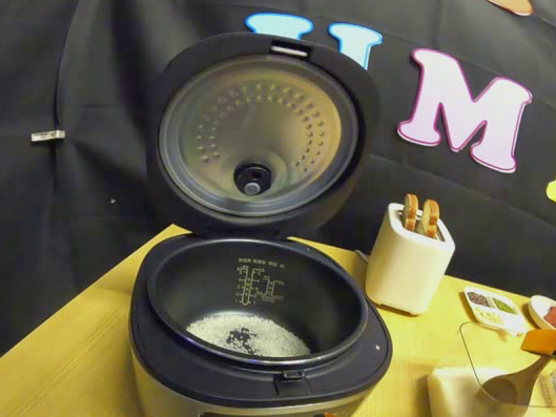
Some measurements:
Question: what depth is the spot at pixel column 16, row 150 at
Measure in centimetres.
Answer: 66.8

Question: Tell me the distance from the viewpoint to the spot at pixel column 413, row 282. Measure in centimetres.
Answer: 54.4

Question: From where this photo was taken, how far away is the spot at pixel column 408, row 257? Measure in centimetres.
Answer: 53.9

